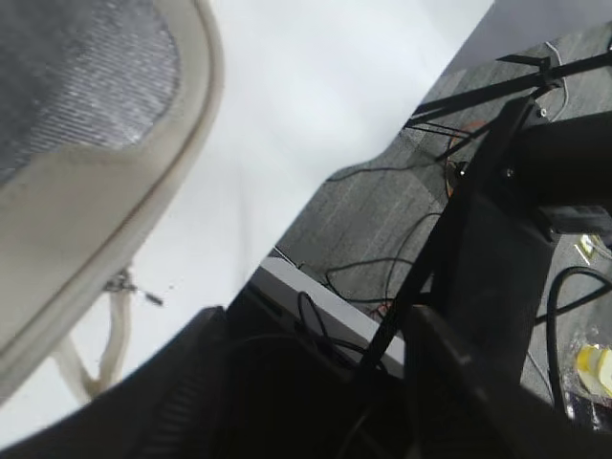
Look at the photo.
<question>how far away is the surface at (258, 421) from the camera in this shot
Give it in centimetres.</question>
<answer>47.4cm</answer>
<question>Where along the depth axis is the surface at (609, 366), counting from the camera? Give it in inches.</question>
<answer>69.5in</answer>
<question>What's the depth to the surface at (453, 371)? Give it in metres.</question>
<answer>0.087m</answer>
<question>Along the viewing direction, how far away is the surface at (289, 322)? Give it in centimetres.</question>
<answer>64.5cm</answer>
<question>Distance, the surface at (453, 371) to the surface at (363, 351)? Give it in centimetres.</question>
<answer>51.2cm</answer>
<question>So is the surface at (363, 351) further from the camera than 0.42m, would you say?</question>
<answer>Yes</answer>
